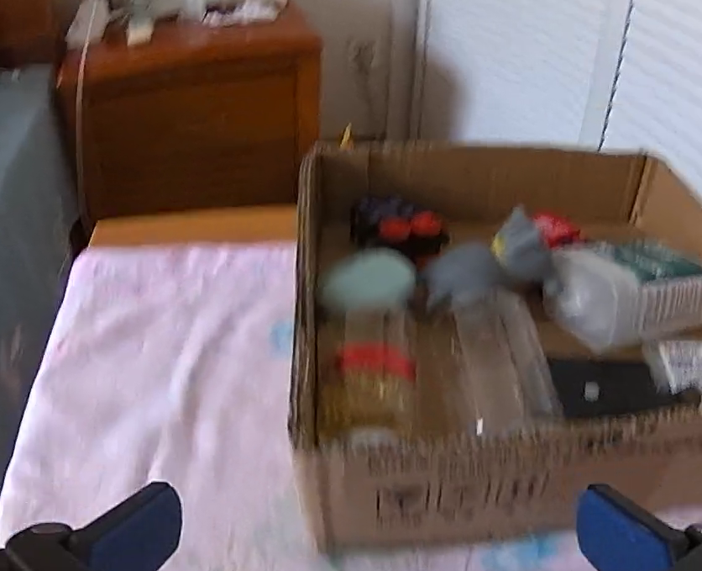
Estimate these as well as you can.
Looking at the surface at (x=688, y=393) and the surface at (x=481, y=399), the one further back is the surface at (x=688, y=393).
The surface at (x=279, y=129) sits 114.6 centimetres from the camera.
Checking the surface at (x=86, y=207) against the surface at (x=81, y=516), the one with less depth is the surface at (x=81, y=516).
